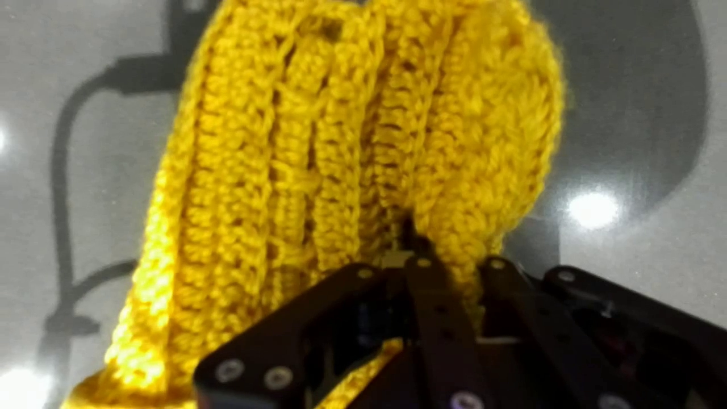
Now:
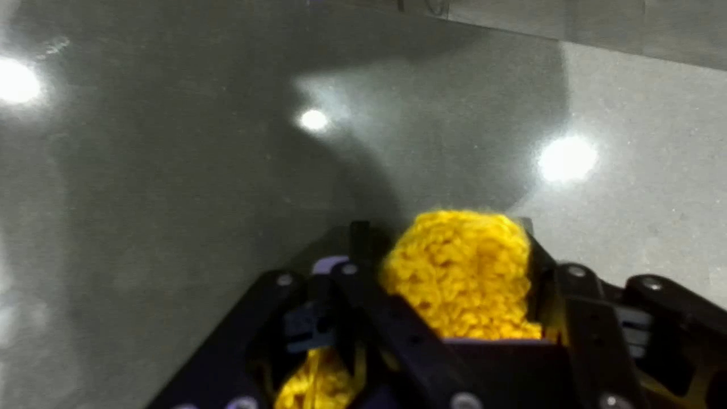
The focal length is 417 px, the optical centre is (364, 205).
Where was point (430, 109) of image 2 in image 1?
out of view
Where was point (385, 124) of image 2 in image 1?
out of view
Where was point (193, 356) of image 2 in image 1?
on the gripper
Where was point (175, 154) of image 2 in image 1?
out of view
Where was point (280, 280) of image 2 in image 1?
on the gripper
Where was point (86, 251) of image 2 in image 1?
out of view
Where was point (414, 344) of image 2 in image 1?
on the gripper
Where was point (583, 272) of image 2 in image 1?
on the gripper
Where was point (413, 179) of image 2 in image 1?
out of view
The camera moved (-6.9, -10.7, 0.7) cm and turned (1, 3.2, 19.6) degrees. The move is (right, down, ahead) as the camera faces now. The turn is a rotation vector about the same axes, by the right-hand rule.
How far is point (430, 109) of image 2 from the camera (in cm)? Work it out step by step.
Same point in image 1: out of view, so can't triangulate
Depth by eye ≈ 17.9 cm
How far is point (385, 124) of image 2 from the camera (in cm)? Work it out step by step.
Same point in image 1: out of view, so can't triangulate
Depth by eye ≈ 17.6 cm
